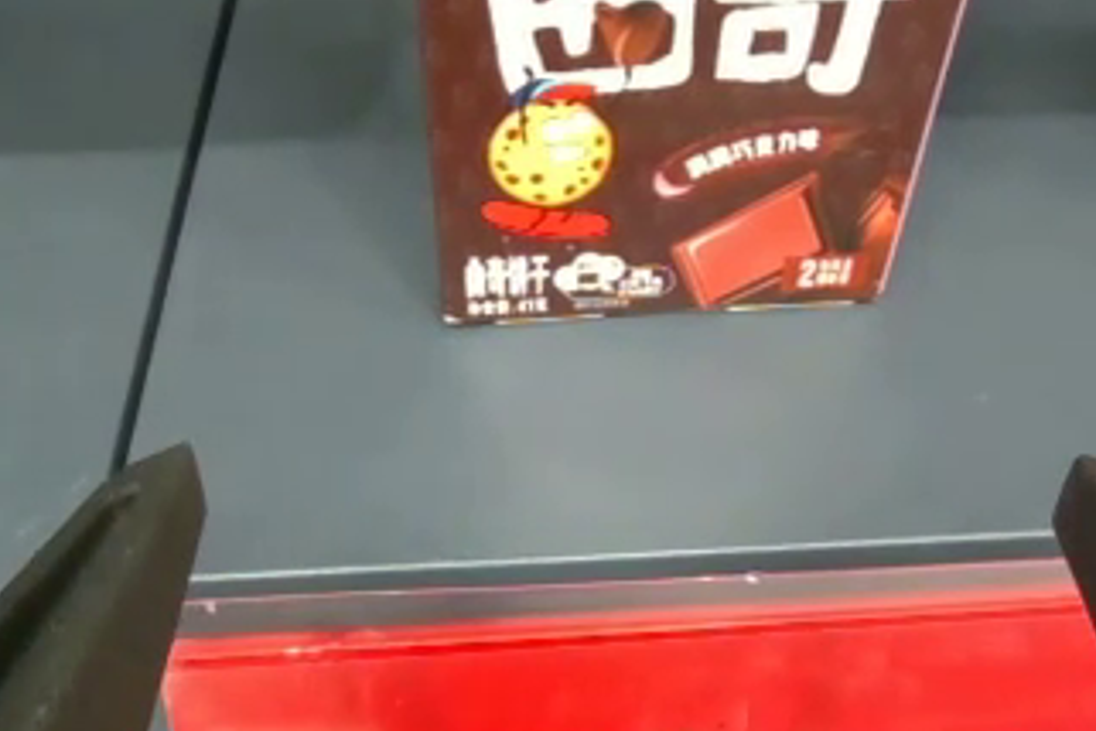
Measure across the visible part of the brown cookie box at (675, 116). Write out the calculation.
True size ≈ 8.7 cm
Edges: (428, 116), (933, 116)
Size in pixels = 933 - 428 = 505 px
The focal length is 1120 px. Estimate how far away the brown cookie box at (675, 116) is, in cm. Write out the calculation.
Depth = focal length · true size / size in pixels = 1120 · 8.7 / 505 = 19.3 cm
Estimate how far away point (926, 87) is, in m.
0.188
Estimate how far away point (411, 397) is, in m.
0.208
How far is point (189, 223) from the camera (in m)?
0.241
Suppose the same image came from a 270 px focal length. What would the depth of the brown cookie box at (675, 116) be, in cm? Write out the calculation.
Depth = focal length · true size / size in pixels = 270 · 8.7 / 505 = 4.7 cm
